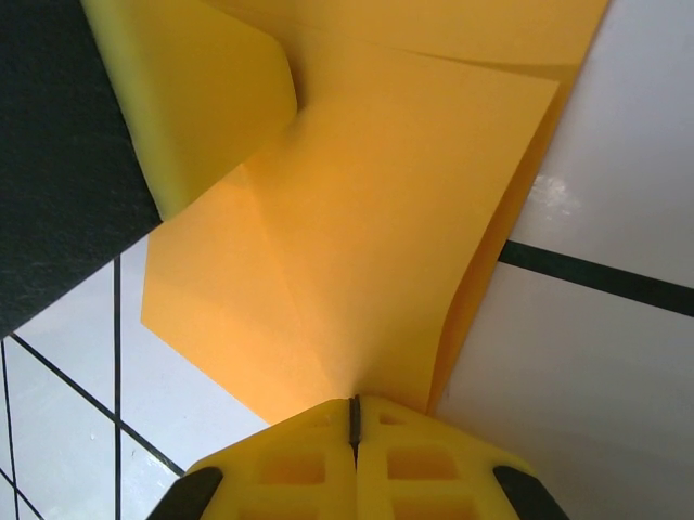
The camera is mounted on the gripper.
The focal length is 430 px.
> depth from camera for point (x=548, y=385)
73 millimetres
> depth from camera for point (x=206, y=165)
67 millimetres
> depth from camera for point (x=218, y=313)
117 millimetres
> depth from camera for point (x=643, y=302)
63 millimetres
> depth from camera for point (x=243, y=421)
119 millimetres
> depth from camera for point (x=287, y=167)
94 millimetres
